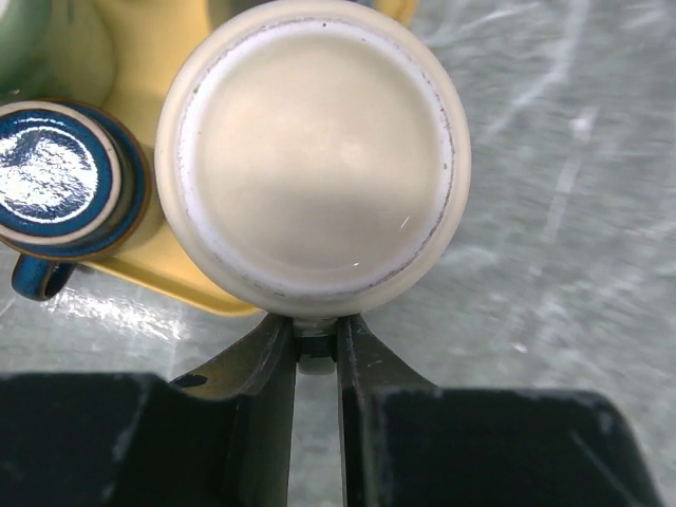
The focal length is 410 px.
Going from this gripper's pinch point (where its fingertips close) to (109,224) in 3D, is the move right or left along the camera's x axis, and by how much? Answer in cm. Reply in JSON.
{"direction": "left", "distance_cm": 7.9}

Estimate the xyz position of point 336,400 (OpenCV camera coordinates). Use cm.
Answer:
(0.0, 9.3, 26.6)

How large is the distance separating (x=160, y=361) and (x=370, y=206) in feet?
0.626

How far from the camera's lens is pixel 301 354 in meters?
0.129

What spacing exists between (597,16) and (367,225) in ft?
0.939

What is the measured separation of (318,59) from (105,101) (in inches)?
6.77

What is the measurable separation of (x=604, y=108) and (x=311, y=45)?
27.6cm

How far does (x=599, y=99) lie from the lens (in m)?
0.284

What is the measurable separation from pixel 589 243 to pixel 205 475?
31.7 centimetres

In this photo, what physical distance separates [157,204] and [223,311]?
69 millimetres

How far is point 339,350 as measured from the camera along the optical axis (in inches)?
3.86

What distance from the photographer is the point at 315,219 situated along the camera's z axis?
4.08 inches

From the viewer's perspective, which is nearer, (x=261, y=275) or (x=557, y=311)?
(x=261, y=275)

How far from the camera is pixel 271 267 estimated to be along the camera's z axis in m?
0.104

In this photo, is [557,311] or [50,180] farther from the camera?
[557,311]

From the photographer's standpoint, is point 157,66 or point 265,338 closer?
point 265,338

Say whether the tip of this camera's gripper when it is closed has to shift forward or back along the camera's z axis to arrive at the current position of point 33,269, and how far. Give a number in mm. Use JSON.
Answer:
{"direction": "forward", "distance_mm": 30}

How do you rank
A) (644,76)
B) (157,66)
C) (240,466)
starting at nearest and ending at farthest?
(240,466) → (157,66) → (644,76)

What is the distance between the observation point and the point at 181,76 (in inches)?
3.79

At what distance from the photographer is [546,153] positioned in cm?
28.0

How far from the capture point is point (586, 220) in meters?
0.293

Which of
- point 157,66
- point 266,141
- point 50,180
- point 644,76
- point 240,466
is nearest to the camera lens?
point 240,466

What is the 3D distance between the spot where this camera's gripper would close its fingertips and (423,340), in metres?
0.146

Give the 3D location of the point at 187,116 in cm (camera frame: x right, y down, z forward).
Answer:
(-3.5, -3.3, 9.6)

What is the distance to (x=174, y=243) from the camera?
0.232 meters

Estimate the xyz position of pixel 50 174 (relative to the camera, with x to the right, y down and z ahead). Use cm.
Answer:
(-10.0, -2.8, 14.2)

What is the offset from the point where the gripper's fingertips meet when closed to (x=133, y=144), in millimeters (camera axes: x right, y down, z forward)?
(-75, -62, 15)
